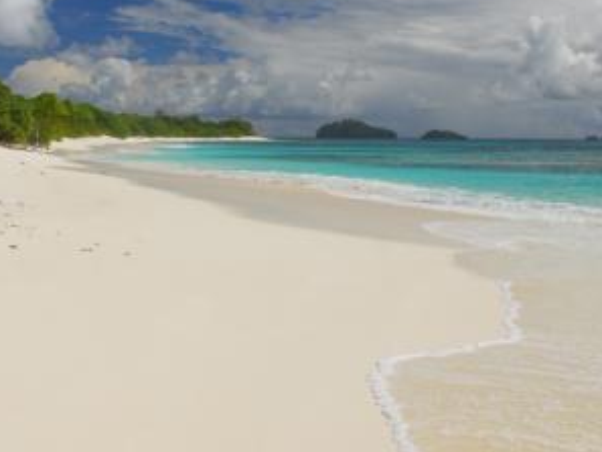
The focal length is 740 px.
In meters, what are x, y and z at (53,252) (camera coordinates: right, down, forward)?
(-3.84, 0.40, 11.32)

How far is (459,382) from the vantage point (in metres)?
6.81

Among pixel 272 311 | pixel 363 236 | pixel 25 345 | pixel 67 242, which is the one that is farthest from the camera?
pixel 363 236

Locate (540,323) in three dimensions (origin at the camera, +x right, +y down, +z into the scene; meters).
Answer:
(2.78, 1.10, 9.08)

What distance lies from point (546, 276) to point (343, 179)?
30557 millimetres

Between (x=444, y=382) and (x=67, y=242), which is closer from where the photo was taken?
(x=444, y=382)

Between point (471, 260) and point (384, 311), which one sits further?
point (471, 260)

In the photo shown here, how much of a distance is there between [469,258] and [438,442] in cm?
898

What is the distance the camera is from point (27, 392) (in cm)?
547

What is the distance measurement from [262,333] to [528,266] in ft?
22.9

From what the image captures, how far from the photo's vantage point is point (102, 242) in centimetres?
1283

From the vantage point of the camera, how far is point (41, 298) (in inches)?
326

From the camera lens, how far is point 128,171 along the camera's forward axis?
45.6 m

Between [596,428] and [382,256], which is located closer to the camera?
[596,428]

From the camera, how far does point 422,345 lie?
7.96 m

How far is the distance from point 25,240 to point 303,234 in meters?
6.34

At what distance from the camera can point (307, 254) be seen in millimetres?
13403

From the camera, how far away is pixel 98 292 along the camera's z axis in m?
8.86

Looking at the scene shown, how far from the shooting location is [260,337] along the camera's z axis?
7.62 meters

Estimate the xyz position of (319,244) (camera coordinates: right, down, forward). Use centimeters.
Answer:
(34, 33, 1491)

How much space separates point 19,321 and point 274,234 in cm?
925

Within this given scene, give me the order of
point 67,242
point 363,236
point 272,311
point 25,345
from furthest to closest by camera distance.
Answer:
1. point 363,236
2. point 67,242
3. point 272,311
4. point 25,345

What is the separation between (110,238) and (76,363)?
7.50 m
